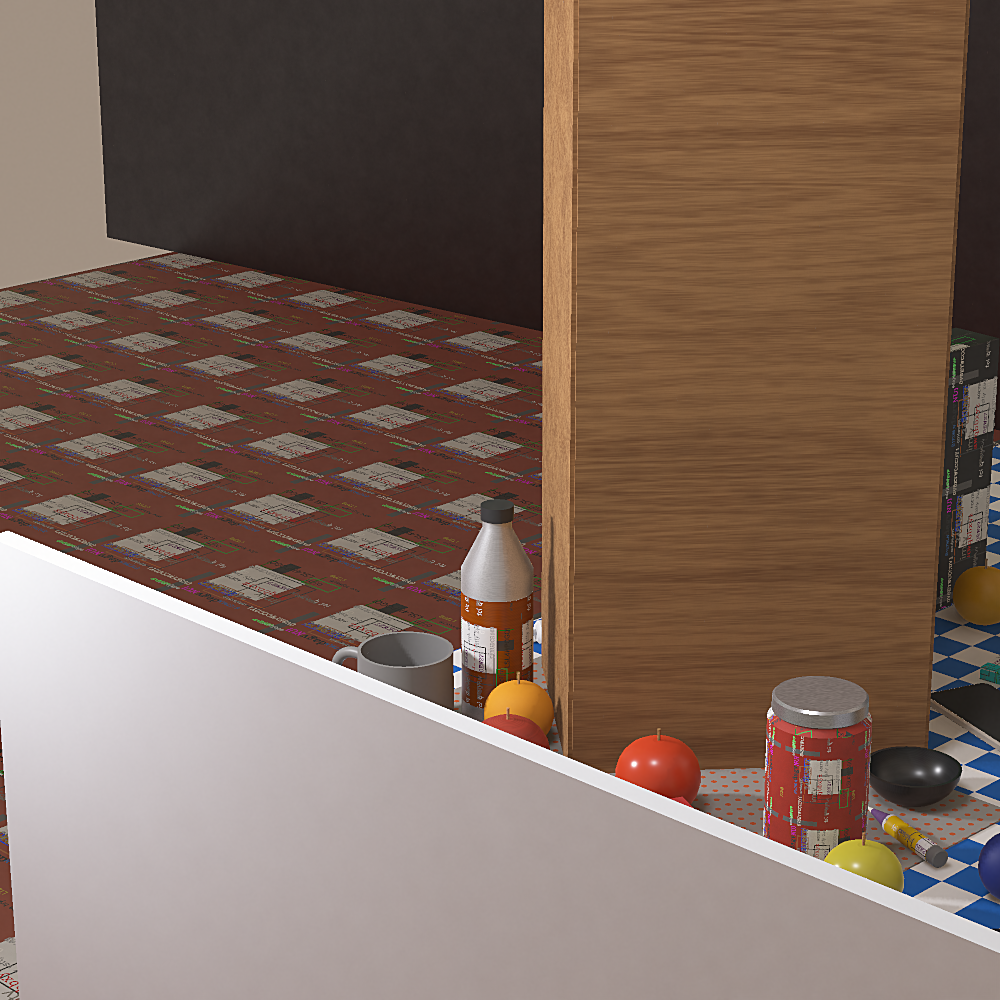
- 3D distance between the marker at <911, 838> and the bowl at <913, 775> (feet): 0.4
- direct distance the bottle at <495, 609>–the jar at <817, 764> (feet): 1.3
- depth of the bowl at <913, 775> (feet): 7.4
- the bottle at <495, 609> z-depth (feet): 7.7
